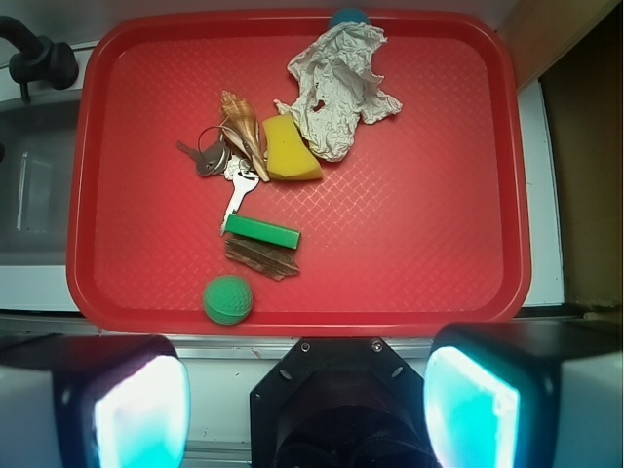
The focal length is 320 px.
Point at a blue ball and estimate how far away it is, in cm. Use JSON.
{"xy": [348, 17], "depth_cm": 30.4}
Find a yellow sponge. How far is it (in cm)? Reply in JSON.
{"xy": [289, 156], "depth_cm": 30.5}
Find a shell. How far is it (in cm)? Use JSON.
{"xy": [242, 122], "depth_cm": 30.5}
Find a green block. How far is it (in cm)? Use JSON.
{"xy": [261, 230], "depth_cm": 29.4}
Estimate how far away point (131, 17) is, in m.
0.32
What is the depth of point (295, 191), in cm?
31.3
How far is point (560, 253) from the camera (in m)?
0.31
